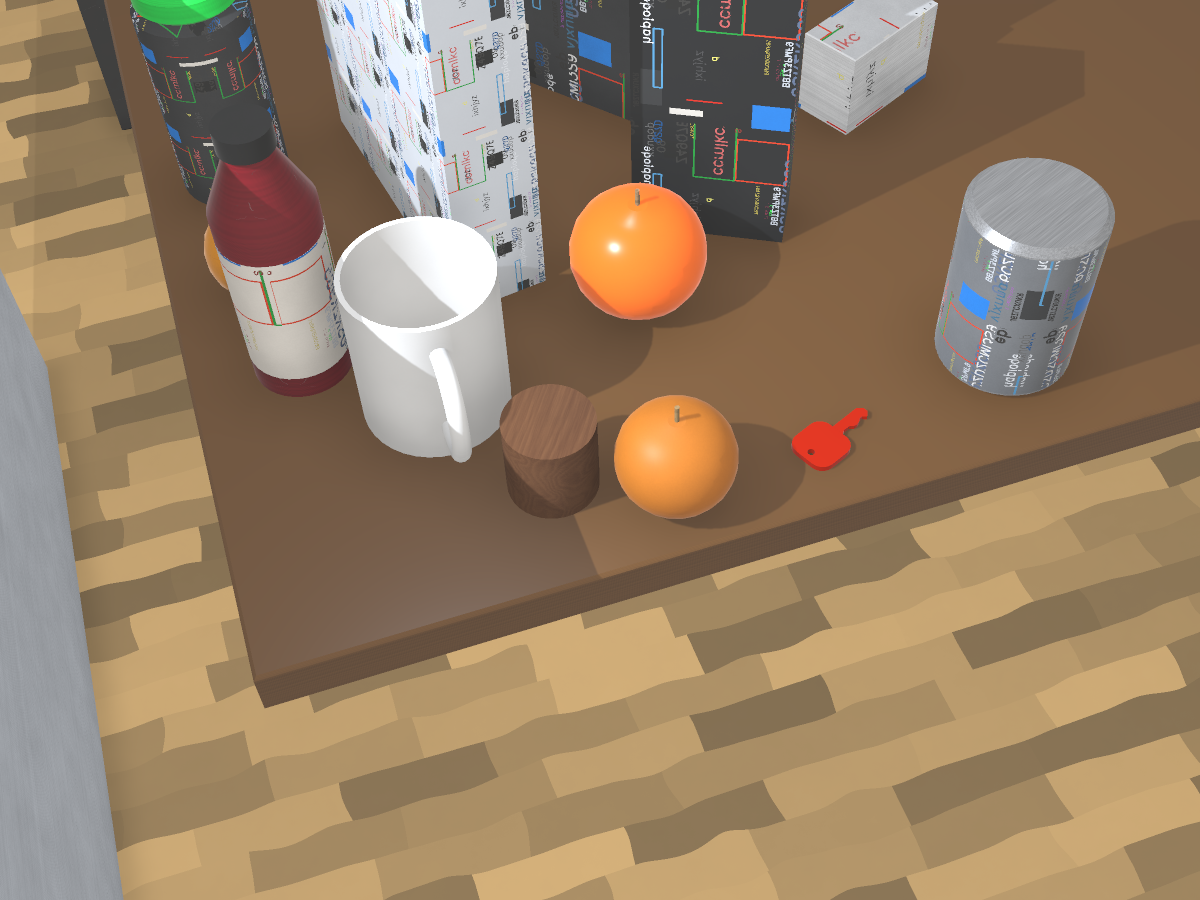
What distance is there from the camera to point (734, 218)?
88.8cm

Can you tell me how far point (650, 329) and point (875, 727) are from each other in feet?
3.141

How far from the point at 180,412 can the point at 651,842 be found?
0.864m

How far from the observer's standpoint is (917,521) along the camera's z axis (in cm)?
186.2

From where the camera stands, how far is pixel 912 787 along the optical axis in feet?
5.394

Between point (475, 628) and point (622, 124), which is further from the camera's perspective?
point (622, 124)

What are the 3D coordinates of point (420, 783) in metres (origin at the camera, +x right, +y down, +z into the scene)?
(-0.198, 0.367, 1.663)

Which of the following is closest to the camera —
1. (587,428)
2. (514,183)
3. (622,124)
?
(587,428)

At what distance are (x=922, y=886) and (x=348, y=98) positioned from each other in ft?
3.454

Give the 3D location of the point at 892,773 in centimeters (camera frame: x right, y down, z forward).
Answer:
(32.0, 35.4, 165.5)

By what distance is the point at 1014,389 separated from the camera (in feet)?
2.657

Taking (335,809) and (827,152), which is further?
(335,809)

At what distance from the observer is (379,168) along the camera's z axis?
927 mm

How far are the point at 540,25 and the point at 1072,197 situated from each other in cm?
36.6

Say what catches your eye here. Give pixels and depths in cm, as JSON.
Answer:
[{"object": "mug", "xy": [428, 360], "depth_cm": 74.4}, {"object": "cylinder", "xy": [550, 450], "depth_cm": 74.1}]

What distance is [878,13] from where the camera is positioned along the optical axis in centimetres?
93.7

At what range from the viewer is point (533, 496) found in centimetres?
76.4

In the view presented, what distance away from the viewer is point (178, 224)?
92.1cm
